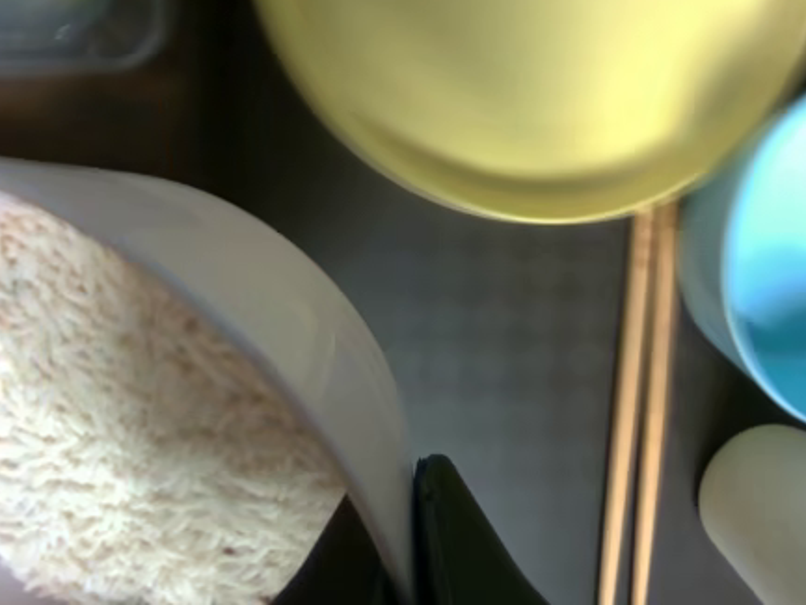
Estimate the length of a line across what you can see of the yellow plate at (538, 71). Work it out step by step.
Actual span ≈ 16.2 cm
Edge pixels: (295, 79), (795, 79)
Span in pixels = 795 - 295 = 500 px
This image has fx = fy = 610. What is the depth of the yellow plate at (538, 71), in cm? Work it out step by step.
Distance = focal length × actual span / span in pixels = 610 × 16.2 / 500 = 19.8 cm
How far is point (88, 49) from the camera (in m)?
0.190
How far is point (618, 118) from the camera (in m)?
0.212
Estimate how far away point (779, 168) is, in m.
0.222
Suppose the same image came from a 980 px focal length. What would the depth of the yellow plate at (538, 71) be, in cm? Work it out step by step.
Distance = focal length × actual span / span in pixels = 980 × 16.2 / 500 = 31.8 cm
